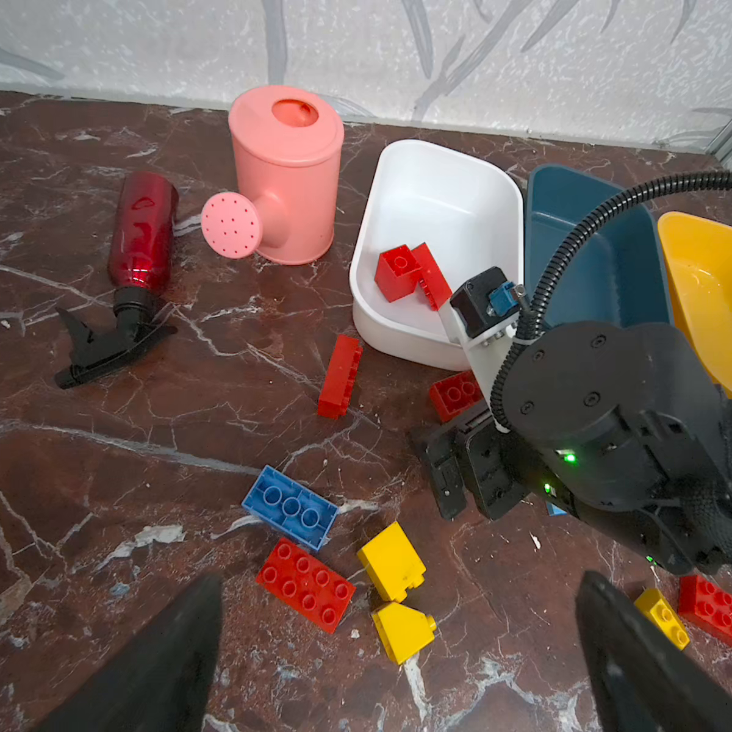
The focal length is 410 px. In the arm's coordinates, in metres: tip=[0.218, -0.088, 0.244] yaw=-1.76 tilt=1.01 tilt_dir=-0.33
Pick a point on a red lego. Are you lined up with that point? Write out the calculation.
Red lego: pixel (297, 577)
Where the gripper would land if lowered vertically: (322, 616)
Error right in the image: about -0.019 m
Error up in the image: about 0.022 m
Image right, in the arm's axes = (cos(yaw), sin(yaw)) = (cos(-1.76), sin(-1.76)) = (-0.188, -0.982)
Image up, in the arm's axes = (-sin(yaw), cos(yaw)) = (0.982, -0.188)
Move = error right * image right + error up * image up = -0.019 * (-0.188, -0.982) + 0.022 * (0.982, -0.188) = (0.025, 0.015) m
New position = tip + move = (0.218, -0.088) + (0.025, 0.015) = (0.243, -0.073) m
Distance to move = sqrt(0.025^2 + 0.015^2) = 0.029 m
Lined up (within 0.02 m)? 0.029 >= 0.02, so no
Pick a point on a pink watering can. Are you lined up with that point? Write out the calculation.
Pink watering can: pixel (276, 217)
Where the gripper would land if lowered vertically: (322, 616)
Error right in the image: about -0.069 m
Error up in the image: about 0.282 m
Image right, in the arm's axes = (cos(yaw), sin(yaw)) = (cos(-1.76), sin(-1.76)) = (-0.188, -0.982)
Image up, in the arm's axes = (-sin(yaw), cos(yaw)) = (0.982, -0.188)
Move = error right * image right + error up * image up = -0.069 * (-0.188, -0.982) + 0.282 * (0.982, -0.188) = (0.290, 0.015) m
New position = tip + move = (0.218, -0.088) + (0.290, 0.015) = (0.508, -0.073) m
Distance to move = sqrt(0.290^2 + 0.015^2) = 0.290 m
Lined up (within 0.02 m)? 0.290 >= 0.02, so no
